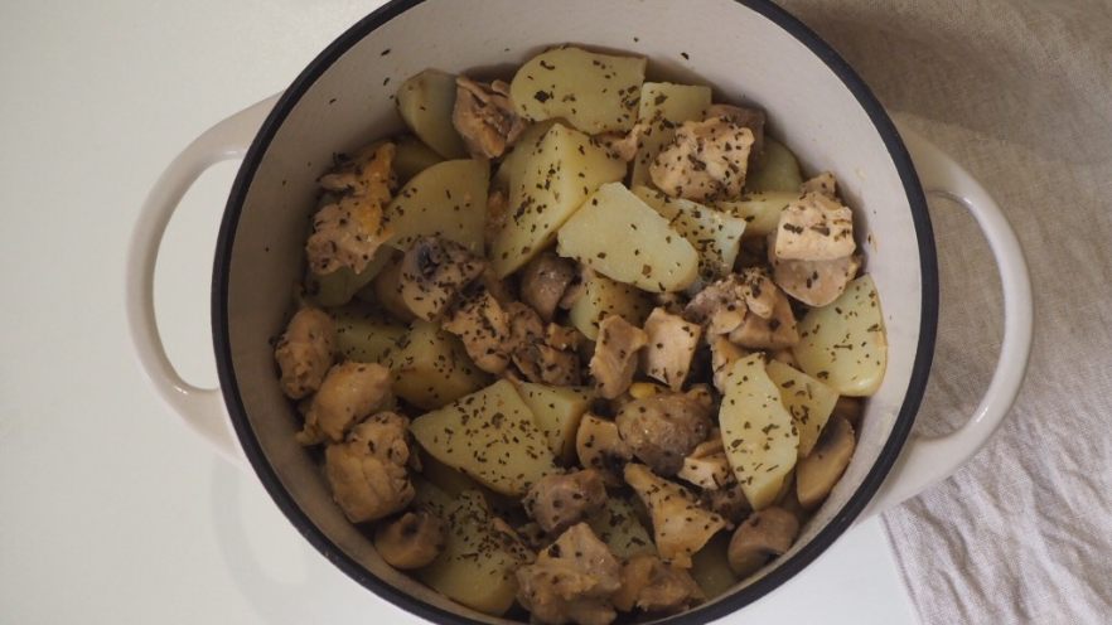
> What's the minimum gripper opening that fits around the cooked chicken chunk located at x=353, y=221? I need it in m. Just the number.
0.025
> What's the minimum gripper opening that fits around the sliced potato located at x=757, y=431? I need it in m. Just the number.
0.024
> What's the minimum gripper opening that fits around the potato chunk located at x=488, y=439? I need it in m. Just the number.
0.035
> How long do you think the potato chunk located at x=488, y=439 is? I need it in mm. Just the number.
50
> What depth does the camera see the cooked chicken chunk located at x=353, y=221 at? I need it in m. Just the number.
0.591
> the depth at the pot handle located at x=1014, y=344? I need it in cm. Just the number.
53.3
